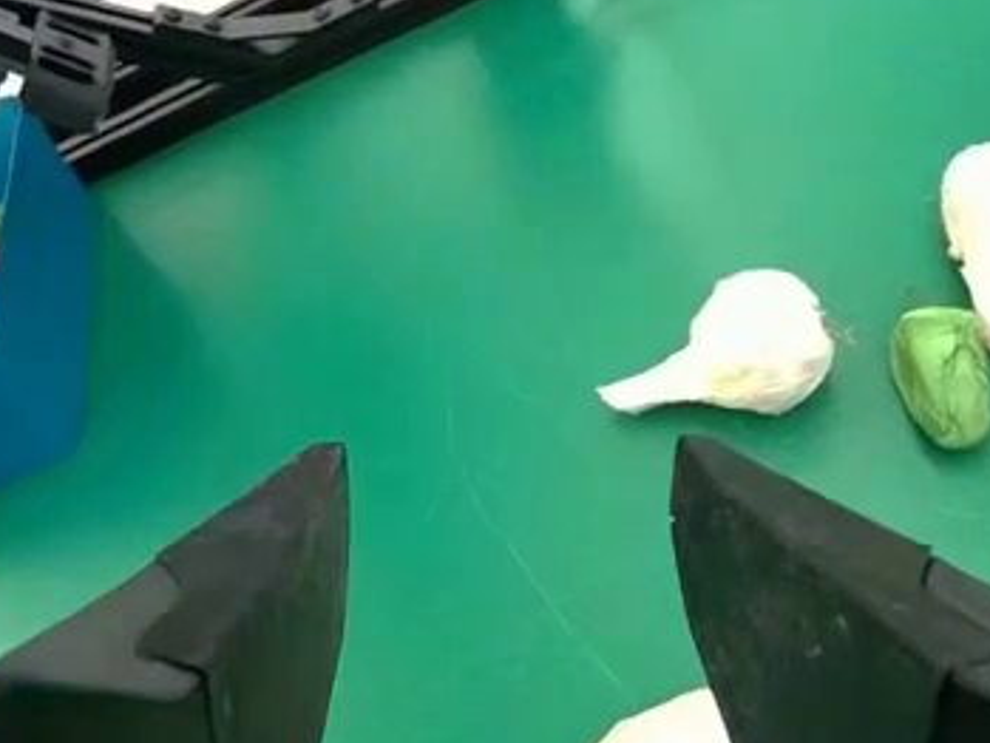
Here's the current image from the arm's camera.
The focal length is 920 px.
> Give the lateral move that would center the gripper on the garlic bulb located at [753, 361]. I need it in cm.
8.6 to the right
> How far is the garlic bulb located at [753, 361] in front of your fingers, counting only the gripper's forward direction? I need it in cm. Leave out the unit.
14.8
